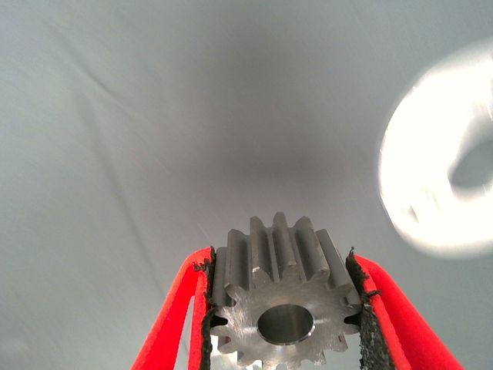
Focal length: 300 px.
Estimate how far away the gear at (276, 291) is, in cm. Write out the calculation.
Actual size ≈ 3.8 cm
Opposite edges: (212, 289), (358, 294)
Size in pixels = √((358 − 212)² + (294 − 289)²) = 146 px
Depth = focal length × actual size / size in pixels = 300 × 3.8 / 146 = 7.8 cm
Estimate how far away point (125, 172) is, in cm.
18.8
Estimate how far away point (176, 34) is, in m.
0.160
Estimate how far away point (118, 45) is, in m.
0.158
